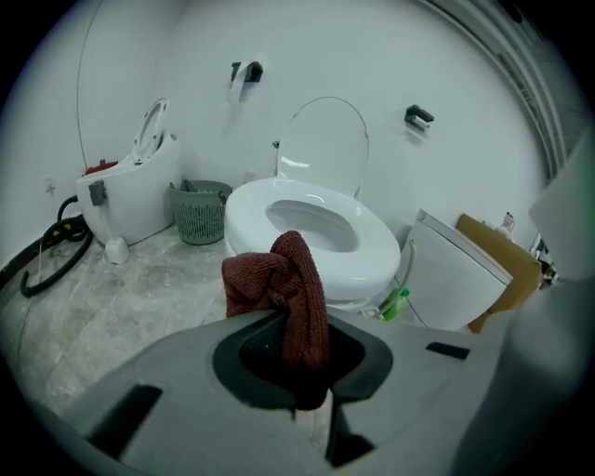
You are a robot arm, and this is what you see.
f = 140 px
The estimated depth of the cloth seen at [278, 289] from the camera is 9.5 centimetres.
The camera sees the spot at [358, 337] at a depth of 6.0 centimetres.
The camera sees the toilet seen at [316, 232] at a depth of 52.1 centimetres.
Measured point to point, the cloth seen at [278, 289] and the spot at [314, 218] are 41.1 centimetres apart.
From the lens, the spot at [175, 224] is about 79.4 centimetres away.
